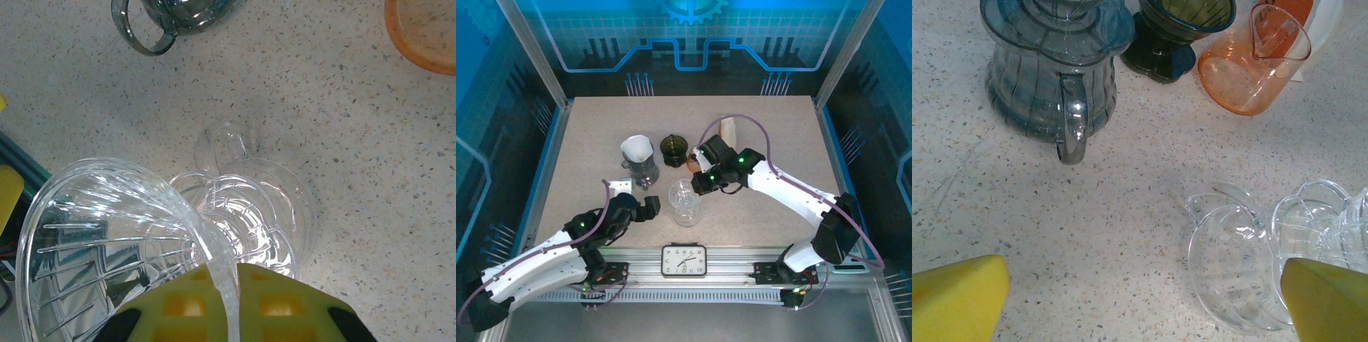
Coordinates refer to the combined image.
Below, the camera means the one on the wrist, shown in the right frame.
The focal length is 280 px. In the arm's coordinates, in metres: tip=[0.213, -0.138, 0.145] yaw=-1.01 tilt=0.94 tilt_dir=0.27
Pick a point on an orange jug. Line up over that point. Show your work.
Orange jug: at (1247, 71)
Spot straight below the gripper: (1078, 282)
Offset right in the picture ≈ 0.196 m
Offset up in the picture ≈ 0.264 m
Picture right, in the arm's axes = (cos(yaw), sin(yaw)) = (cos(-1.01), sin(-1.01)) = (0.532, -0.847)
Picture up, in the arm's axes = (-sin(yaw), cos(yaw)) = (0.847, 0.532)
Move = offset right · picture right + offset up · picture up = 0.196 · (0.532, -0.847) + 0.264 · (0.847, 0.532) = (0.328, -0.026) m
Goal = tip + move = (0.213, -0.138) + (0.328, -0.026) = (0.541, -0.164) m
Distance to move = √(0.328² + (-0.026)²) = 0.329 m
Lined up before the move (within 0.02 m)? 0.329 ≥ 0.02, so no
